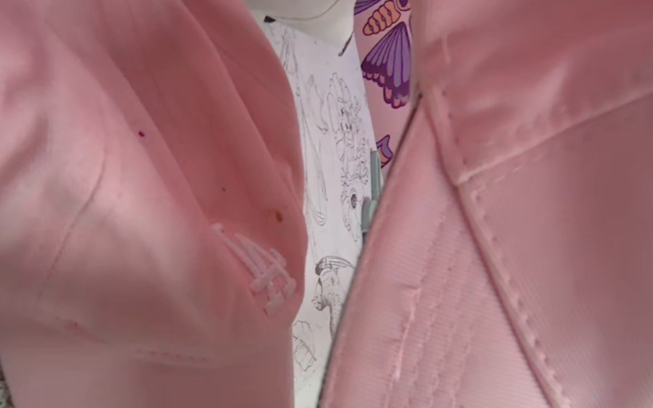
From where the picture was taken, the spot at pixel (x=37, y=333) is about 127 mm away.
Out of the spot at pixel (x=168, y=22) and the spot at pixel (x=162, y=202), the one further from the camera is the spot at pixel (x=168, y=22).
Between the spot at pixel (x=110, y=280) and the spot at pixel (x=468, y=254), the lens is nearest to the spot at pixel (x=468, y=254).
